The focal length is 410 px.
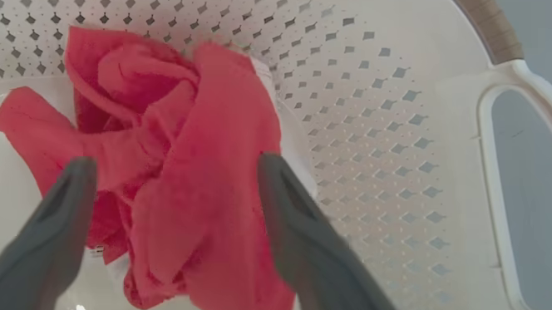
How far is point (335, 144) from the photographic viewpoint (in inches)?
9.39

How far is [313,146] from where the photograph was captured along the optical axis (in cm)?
24.9

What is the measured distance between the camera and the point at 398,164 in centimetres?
21.4

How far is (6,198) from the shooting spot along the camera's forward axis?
0.765 feet

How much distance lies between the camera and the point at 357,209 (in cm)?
23.5

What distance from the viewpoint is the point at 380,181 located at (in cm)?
22.2

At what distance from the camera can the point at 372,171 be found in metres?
0.22

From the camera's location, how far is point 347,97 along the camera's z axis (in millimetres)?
223
